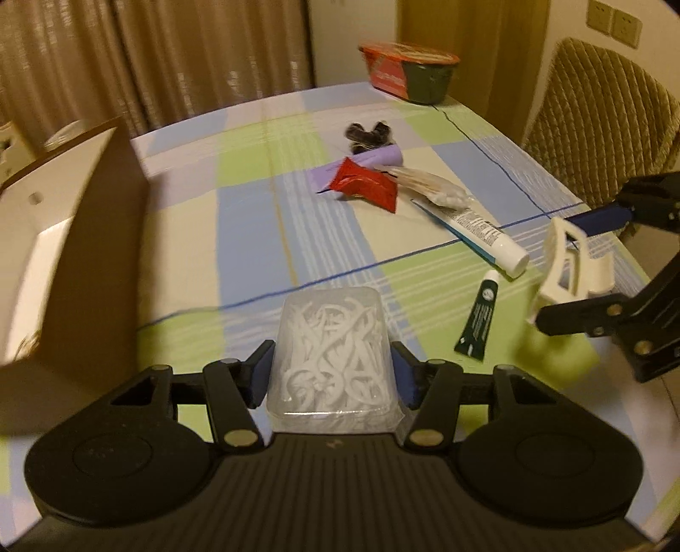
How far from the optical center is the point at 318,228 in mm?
314

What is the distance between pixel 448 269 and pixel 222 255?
0.21 m

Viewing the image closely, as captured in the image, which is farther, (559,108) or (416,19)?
(559,108)

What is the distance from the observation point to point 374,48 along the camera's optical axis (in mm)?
467

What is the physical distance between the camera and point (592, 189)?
58.9cm

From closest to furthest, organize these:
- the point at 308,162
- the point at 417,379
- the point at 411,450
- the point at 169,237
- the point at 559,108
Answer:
the point at 411,450 → the point at 417,379 → the point at 169,237 → the point at 308,162 → the point at 559,108

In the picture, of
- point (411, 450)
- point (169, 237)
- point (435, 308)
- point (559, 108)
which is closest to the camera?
point (411, 450)

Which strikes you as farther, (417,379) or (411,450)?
(417,379)

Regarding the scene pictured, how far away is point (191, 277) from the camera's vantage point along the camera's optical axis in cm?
28.4

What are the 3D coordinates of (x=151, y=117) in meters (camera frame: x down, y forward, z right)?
(-0.709, 1.165, -0.841)

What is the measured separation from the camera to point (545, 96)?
64.0 centimetres

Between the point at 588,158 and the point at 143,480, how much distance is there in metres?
0.93

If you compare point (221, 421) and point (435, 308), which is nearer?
point (221, 421)

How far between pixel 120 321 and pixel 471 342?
28.3 centimetres

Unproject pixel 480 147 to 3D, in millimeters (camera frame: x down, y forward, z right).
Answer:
(-180, 402, 215)

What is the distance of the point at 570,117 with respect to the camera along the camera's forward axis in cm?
58.4

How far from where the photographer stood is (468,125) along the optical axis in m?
0.44

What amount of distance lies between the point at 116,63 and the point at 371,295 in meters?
1.48

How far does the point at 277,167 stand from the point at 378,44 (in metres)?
0.35

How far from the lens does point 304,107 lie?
0.51 meters

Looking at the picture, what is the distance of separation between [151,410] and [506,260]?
0.895 feet

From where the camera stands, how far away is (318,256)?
0.29 m

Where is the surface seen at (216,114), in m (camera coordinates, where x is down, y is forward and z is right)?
(-0.297, 0.522, -0.224)
